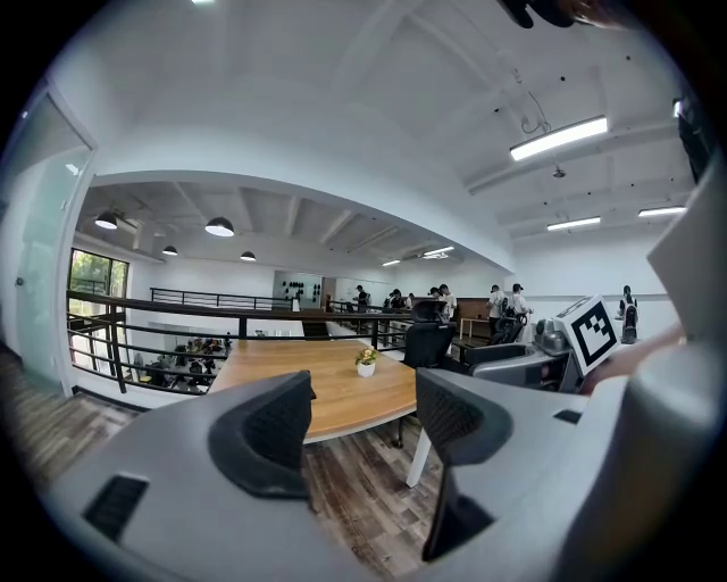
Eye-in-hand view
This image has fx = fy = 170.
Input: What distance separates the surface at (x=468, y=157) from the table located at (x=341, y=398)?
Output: 361.2 cm
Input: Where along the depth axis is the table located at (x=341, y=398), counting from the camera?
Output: 59.1 cm
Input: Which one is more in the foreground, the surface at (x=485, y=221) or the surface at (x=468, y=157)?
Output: The surface at (x=468, y=157)
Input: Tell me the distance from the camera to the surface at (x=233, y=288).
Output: 507.5 cm
